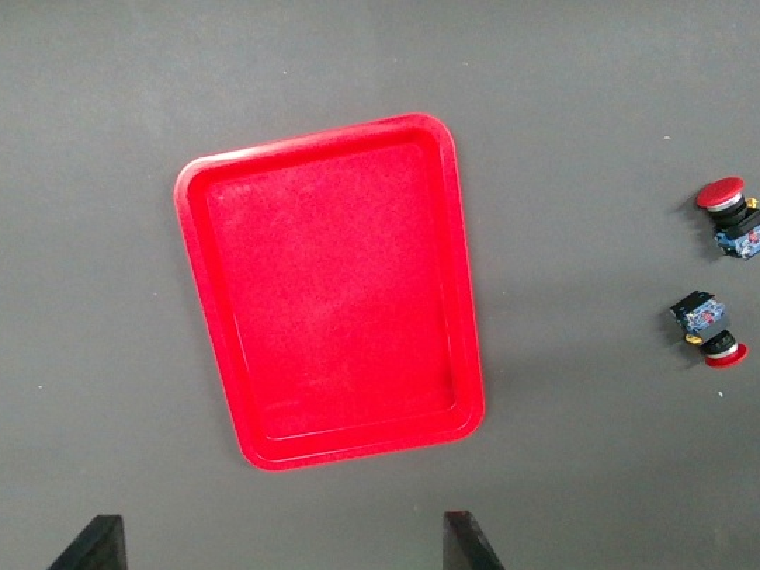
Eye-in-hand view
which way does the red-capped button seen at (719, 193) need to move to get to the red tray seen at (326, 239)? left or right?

Left.

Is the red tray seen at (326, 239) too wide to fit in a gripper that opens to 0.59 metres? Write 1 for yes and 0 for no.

0

